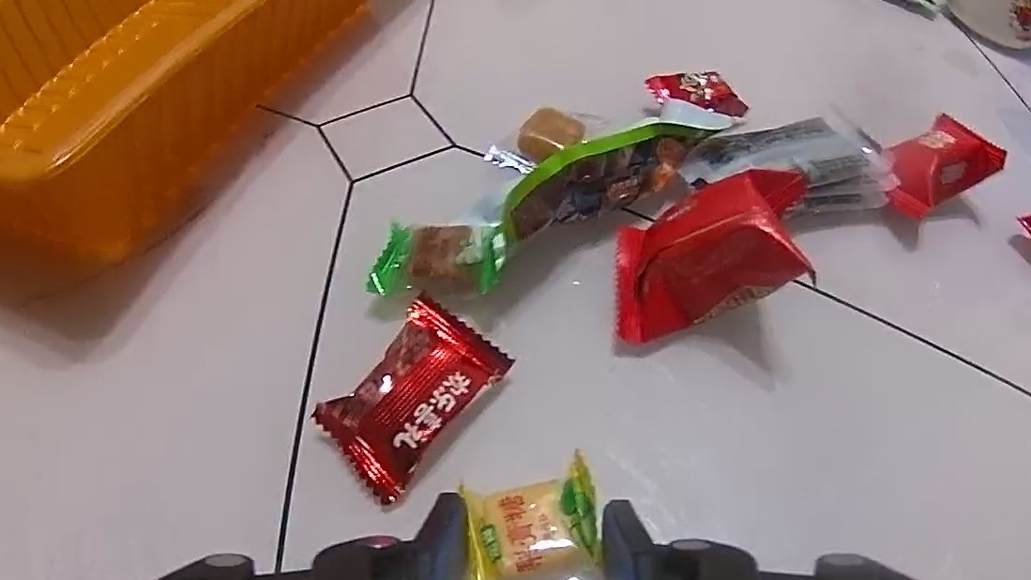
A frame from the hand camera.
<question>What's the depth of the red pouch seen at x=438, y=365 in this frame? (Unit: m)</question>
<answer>Around 0.194 m.</answer>
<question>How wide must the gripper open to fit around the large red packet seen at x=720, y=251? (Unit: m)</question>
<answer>Probably around 0.036 m.</answer>
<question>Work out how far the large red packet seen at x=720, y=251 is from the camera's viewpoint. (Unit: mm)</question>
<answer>199 mm from the camera.</answer>
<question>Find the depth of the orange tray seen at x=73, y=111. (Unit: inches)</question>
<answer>Looks like 11.6 in.</answer>
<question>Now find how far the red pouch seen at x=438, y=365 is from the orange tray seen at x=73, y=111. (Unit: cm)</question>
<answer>Roughly 27.0 cm.</answer>
